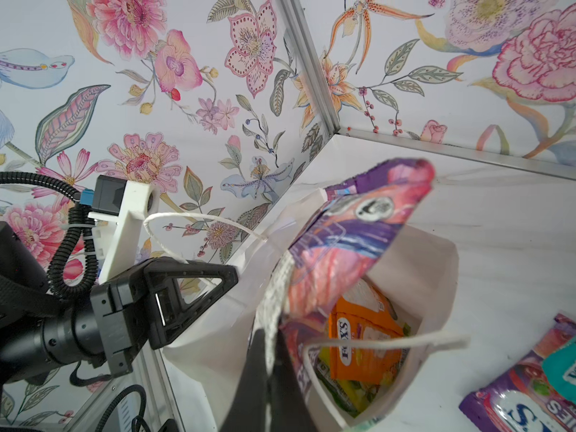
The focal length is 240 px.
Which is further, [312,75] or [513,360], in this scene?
[312,75]

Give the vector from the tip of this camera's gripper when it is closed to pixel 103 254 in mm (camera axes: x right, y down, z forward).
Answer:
(-159, -13, 111)

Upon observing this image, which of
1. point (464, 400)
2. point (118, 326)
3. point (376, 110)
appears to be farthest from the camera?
point (376, 110)

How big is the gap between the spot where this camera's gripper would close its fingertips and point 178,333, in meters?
0.152

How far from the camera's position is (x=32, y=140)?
348 mm

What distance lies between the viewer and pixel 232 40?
0.488m

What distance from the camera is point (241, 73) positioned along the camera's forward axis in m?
0.529

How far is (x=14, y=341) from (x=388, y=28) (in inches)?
25.78

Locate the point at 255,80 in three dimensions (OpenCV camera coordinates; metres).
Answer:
(-0.080, -0.303, 0.556)

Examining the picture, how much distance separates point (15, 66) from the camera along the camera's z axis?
1.007ft

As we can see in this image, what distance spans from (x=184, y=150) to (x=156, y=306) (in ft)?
1.282

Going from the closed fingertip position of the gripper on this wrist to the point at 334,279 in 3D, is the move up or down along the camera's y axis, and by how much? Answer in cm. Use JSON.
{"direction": "up", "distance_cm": 2.5}

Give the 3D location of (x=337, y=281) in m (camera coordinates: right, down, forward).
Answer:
(0.017, 0.022, 0.089)

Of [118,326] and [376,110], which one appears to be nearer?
[118,326]

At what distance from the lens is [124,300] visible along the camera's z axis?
0.574 ft

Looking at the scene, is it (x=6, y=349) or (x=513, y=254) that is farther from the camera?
(x=513, y=254)

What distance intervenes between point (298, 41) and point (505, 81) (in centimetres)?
41.2

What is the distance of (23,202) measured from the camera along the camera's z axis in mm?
368

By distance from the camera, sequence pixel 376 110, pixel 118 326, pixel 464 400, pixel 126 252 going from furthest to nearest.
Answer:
pixel 376 110 → pixel 464 400 → pixel 126 252 → pixel 118 326

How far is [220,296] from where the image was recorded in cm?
22.9

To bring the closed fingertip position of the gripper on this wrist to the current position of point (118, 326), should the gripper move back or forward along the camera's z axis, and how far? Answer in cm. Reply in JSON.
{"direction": "forward", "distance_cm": 7.7}

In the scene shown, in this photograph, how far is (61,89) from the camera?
13.66 inches

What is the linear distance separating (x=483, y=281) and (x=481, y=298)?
0.085ft

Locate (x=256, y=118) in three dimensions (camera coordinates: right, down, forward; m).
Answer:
(-0.084, -0.231, 0.595)

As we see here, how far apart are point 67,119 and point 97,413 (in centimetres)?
60.8

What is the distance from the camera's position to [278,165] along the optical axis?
27.40 inches

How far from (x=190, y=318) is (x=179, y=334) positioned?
0.014 metres
